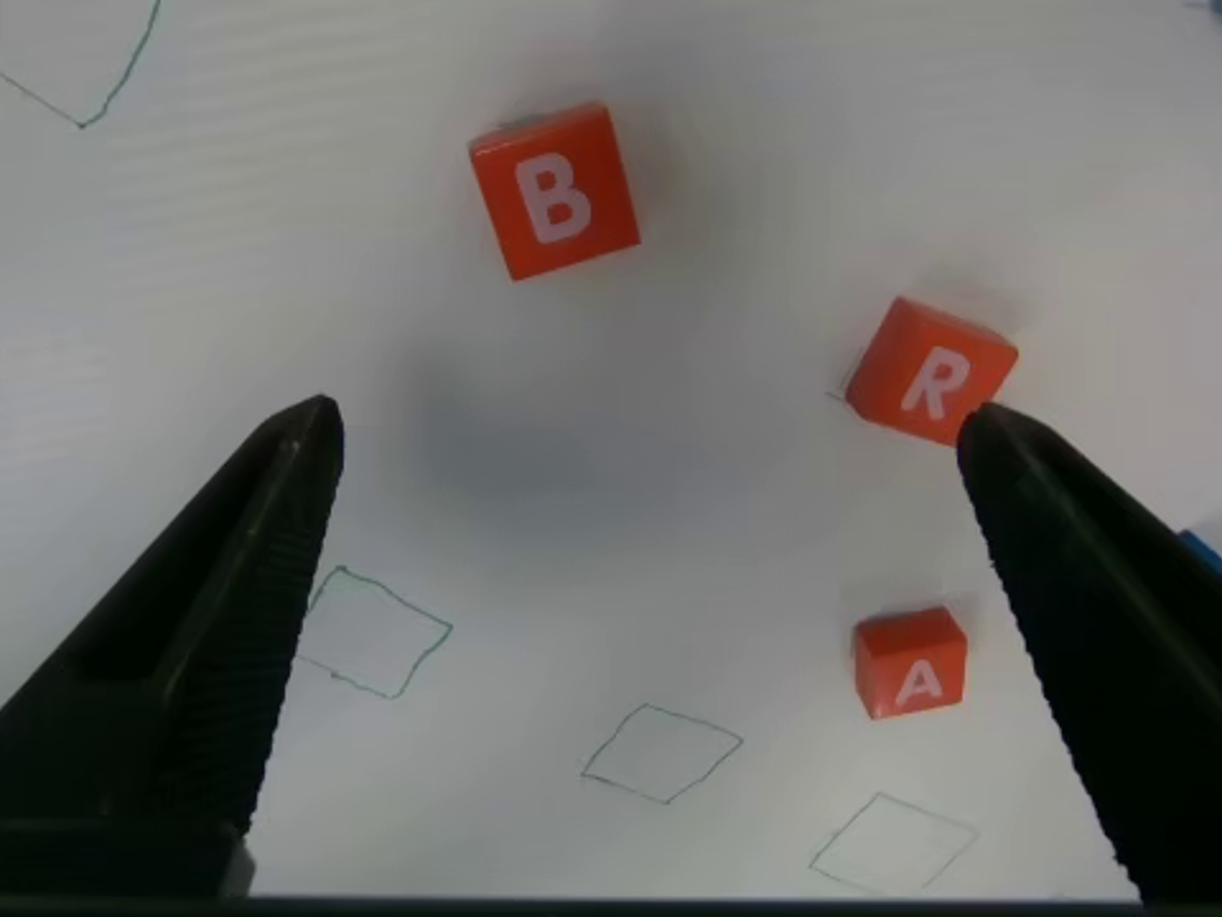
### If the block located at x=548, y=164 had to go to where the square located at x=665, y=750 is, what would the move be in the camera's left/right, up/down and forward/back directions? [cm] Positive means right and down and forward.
3.6, 16.1, 11.5

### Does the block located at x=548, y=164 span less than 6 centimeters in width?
Yes.

